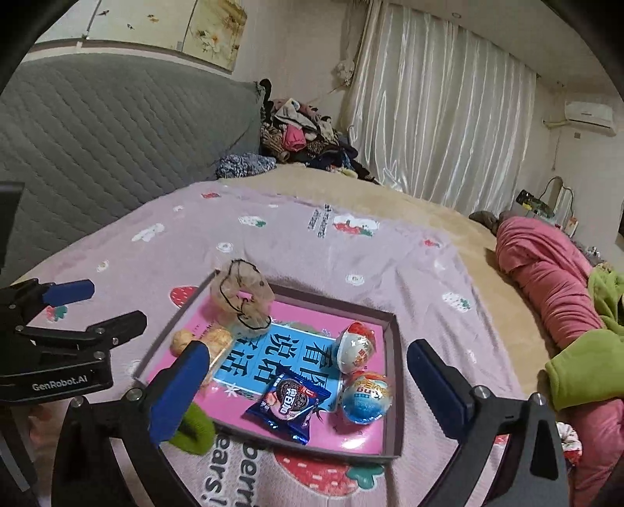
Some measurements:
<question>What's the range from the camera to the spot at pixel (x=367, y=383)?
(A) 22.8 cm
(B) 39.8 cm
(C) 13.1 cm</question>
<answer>A</answer>
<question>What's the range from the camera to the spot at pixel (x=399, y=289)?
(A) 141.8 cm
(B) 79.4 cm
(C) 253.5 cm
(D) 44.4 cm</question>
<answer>D</answer>
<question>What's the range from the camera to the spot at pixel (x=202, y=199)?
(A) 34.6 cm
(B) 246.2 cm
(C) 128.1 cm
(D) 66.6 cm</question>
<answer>D</answer>
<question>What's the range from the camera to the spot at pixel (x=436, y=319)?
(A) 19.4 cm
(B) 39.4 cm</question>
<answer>B</answer>
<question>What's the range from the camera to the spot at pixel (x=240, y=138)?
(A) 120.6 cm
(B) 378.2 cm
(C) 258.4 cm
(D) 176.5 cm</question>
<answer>A</answer>
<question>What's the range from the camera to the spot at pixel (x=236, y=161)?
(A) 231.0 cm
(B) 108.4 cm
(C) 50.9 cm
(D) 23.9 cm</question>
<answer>B</answer>
